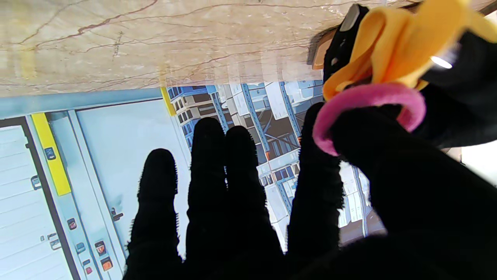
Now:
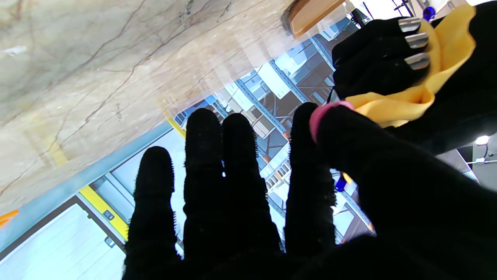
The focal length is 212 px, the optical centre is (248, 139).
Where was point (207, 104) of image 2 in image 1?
[206, 93]
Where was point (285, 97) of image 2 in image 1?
[281, 120]
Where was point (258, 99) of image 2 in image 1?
[255, 110]
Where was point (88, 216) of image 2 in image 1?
[27, 145]
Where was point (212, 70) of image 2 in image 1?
[228, 57]
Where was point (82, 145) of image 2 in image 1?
[60, 61]
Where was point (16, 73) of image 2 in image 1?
out of view
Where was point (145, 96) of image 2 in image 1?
[152, 42]
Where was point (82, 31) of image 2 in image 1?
out of view
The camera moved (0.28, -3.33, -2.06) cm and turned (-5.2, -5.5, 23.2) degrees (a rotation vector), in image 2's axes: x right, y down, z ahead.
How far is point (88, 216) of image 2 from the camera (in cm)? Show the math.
Same point in image 1: (27, 145)
Lens distortion: small
With the camera's turn undone = (27, 145) rotated by (5.2, 5.5, -23.2) degrees = (82, 201)
Shift in y = 201 - 216 = -15 px
Pixels from centre = 201 - 139 = 62 px
Depth = (focal length * move down - pixels from centre * move ahead) / shift = (212 * (-3.33) - 62 * (-2.06)) / (-15) = (-705.96 - (-127.72)) / (-15) = -578.24 / (-15) = 38.5 cm
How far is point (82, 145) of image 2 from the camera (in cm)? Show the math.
Same point in image 1: (60, 61)
Lens distortion: small
With the camera's turn undone = (60, 61) rotated by (5.2, 5.5, -23.2) degrees = (72, 119)
Shift in y = 119 - 145 = -26 px
Pixels from centre = 119 - 139 = -20 px
Depth = (focal length * move down - pixels from centre * move ahead) / shift = (212 * (-3.33) - (-20) * (-2.06)) / (-26) = (-705.96 - 41.2) / (-26) = -747.16 / (-26) = 28.7 cm
